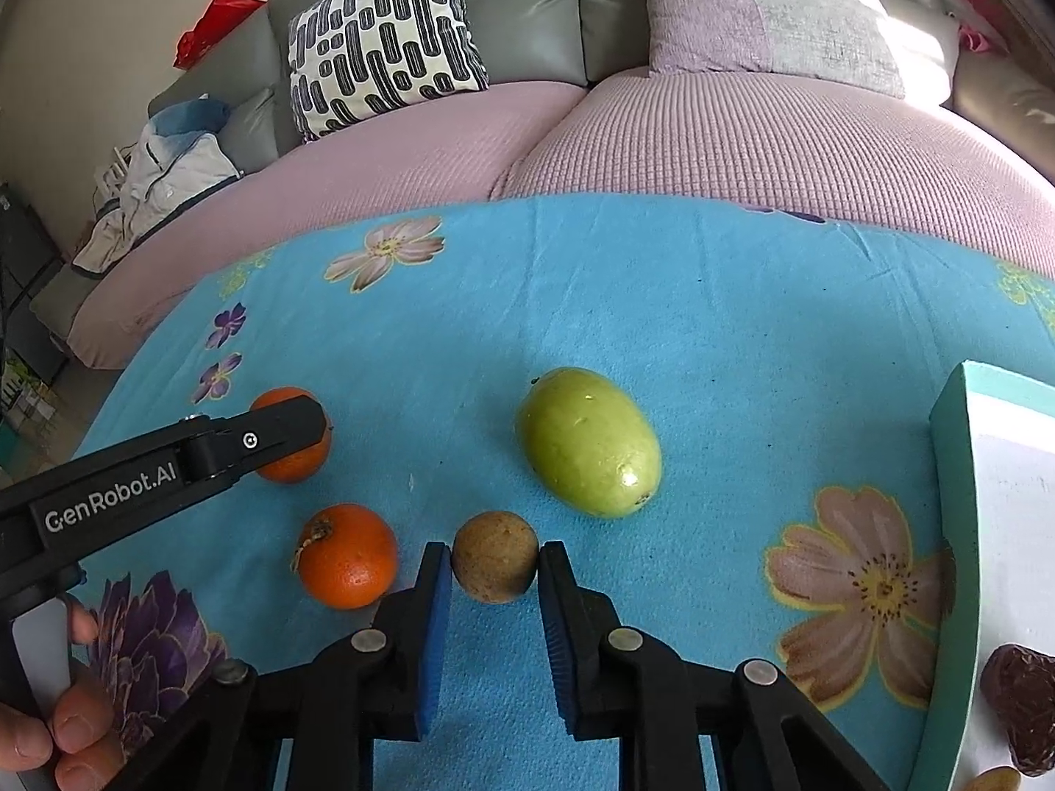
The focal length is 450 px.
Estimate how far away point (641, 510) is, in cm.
13.6
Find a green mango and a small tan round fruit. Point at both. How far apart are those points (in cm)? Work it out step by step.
Green mango: pixel (587, 440), depth ≈ 12.3 cm
Small tan round fruit: pixel (493, 556), depth ≈ 11.6 cm
Gap in the image plane ≈ 4.0 cm
Depth gap = 12.3 − 11.6 = 0.7 cm
Distance = √(gap in the image plane² + depth gap²) = √(4.0² + 0.7²) = 4.1 cm
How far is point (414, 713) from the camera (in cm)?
6.6
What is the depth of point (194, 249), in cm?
56.7
